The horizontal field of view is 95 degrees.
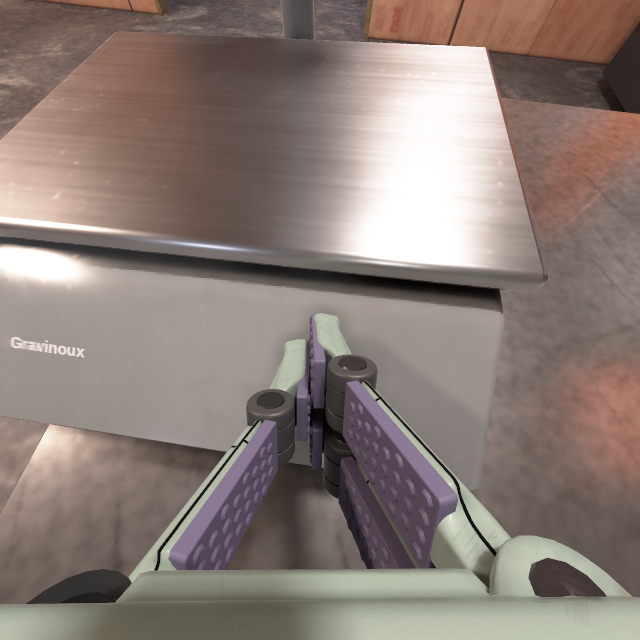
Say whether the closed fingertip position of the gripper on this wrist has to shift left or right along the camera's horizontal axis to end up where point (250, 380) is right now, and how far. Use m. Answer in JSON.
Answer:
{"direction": "left", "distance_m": 0.033}

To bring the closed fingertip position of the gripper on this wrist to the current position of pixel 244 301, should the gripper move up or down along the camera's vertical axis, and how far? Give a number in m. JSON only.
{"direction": "up", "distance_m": 0.033}

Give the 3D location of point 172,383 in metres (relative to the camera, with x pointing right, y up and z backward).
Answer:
(-0.080, -0.034, -0.158)

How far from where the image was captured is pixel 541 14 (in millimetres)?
1978

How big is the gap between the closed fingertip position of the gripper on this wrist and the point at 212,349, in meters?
0.060

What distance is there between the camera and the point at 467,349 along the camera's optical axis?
5.66 inches

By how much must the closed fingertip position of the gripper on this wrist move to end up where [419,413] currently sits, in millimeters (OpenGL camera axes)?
(54, -24, -19)

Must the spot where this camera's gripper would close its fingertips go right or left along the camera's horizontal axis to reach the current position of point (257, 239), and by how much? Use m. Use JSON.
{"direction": "left", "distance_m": 0.026}

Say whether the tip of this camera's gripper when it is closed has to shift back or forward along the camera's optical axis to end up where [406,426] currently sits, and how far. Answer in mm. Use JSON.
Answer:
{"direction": "back", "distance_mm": 66}

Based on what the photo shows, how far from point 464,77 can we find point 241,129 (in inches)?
6.46

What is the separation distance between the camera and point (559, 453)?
0.195 m

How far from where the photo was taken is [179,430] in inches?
6.26

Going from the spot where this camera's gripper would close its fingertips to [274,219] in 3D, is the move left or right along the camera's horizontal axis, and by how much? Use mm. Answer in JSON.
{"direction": "left", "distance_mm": 19}

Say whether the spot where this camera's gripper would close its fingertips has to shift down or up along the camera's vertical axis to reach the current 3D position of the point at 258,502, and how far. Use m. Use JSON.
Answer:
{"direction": "down", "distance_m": 0.023}

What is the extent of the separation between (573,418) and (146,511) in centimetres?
28.6

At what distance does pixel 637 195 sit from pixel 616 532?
0.343 m

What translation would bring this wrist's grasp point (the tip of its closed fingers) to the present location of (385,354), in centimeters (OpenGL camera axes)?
(3.7, 0.6, -1.9)

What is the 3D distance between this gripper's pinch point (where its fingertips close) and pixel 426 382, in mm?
61

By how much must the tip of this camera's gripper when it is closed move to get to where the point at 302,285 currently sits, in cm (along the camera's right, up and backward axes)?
(-0.5, 4.1, -2.4)

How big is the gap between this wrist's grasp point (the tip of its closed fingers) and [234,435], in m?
0.063
